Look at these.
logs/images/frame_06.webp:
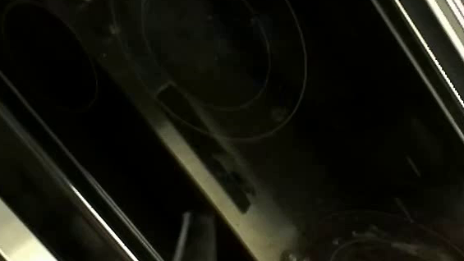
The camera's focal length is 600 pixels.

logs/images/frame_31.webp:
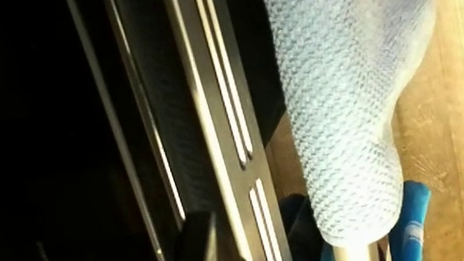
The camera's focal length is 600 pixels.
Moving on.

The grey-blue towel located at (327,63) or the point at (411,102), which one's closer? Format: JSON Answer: {"answer": "grey-blue towel located at (327,63)"}
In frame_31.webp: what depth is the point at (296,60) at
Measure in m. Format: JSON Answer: {"answer_m": 0.282}
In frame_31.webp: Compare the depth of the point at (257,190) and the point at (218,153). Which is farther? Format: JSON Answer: {"answer": "point at (257,190)"}
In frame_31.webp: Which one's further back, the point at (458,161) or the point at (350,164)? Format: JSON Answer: {"answer": "point at (458,161)"}
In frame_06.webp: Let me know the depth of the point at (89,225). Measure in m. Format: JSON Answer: {"answer_m": 0.890}
